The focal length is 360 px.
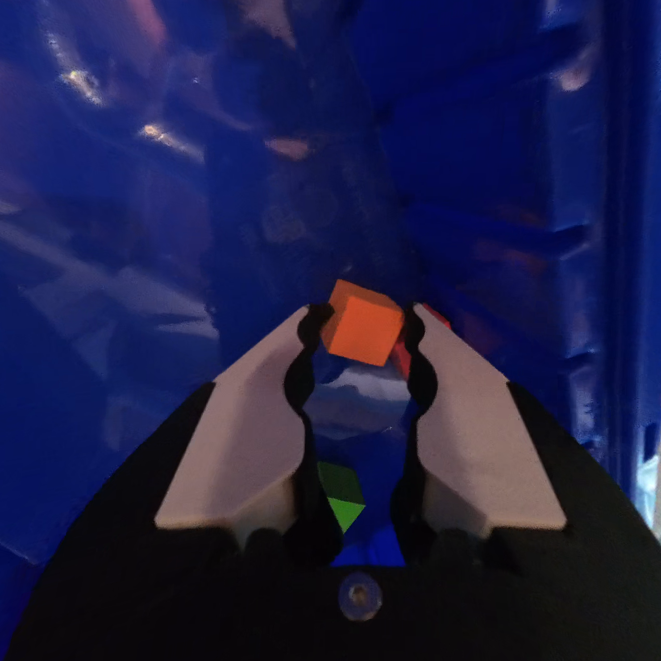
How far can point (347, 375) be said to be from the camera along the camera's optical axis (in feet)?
0.587

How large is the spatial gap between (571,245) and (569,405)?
4.6 centimetres

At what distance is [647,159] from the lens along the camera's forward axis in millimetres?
55

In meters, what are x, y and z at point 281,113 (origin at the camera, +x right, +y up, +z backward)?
(-0.016, 0.076, -0.132)

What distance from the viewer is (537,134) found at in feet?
0.208

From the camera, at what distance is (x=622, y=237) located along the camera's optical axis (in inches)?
2.52

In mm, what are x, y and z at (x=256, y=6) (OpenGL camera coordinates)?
(-22, 101, -120)

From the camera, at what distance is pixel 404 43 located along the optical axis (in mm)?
96

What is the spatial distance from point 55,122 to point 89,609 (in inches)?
5.46

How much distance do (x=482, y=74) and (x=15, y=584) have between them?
271 mm

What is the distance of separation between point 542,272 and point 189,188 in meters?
0.121

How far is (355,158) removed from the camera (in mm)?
141

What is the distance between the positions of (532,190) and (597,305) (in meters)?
0.029

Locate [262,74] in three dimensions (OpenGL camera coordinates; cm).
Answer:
(-2.2, 8.5, -12.7)

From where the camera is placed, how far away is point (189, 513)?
0.211ft

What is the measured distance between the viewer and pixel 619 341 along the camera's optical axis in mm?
75

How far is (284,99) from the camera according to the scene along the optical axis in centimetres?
13.1
